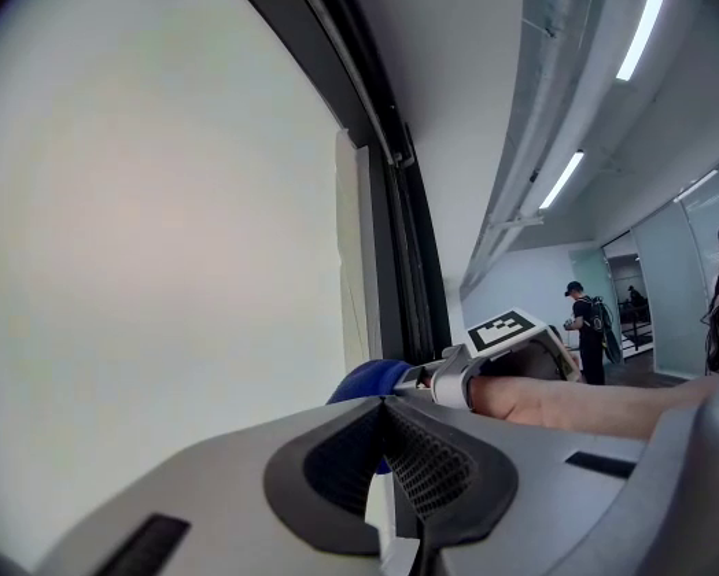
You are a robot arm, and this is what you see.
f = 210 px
Prompt: What's the camera depth reading for point (x=517, y=151) (millimeters)? Digits only.
Response: 676

Prompt: Depth check: which is nearer the camera, point (x=498, y=349) or point (x=542, y=276)?
Response: point (x=498, y=349)

Prompt: For the log: distance between point (x=457, y=231) and point (x=568, y=232) (millimeters)? Digits only.
Response: 4305

Prompt: Let me know the depth of point (x=457, y=231). [millimeters] Digits only.
Response: 966

Prompt: If I drew a straight line from point (x=542, y=276) to point (x=498, y=349), how long would it be (millimeters)? Digits only.
Response: 4433

